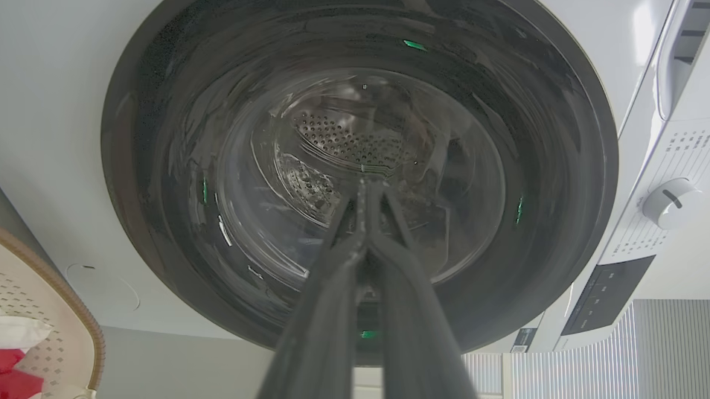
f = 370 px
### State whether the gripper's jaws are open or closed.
Closed, or nearly so

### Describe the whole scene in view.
The camera looks at the round, dark-rimmed glass door of a white front-loading washing machine, with the gripper's grey fingers in front of it. The view is tilted, so the control panel with its dial and dark display runs along the right side. At the lower left is part of a light-coloured perforated basket with red and white fabric inside.

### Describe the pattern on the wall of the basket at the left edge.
Rows of small holes or dots

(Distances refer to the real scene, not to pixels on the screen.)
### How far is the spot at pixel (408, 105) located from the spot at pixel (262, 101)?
5.7 inches

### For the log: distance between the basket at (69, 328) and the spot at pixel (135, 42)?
14.8 inches

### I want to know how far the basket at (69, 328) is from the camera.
18.6 inches

